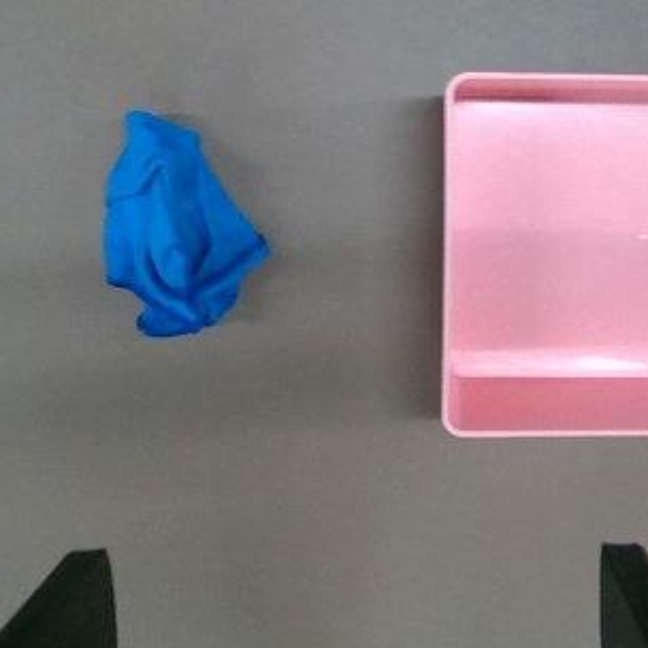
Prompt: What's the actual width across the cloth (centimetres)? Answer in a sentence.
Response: I'd estimate 10 cm.

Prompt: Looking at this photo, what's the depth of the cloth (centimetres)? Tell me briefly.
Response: About 56 cm.

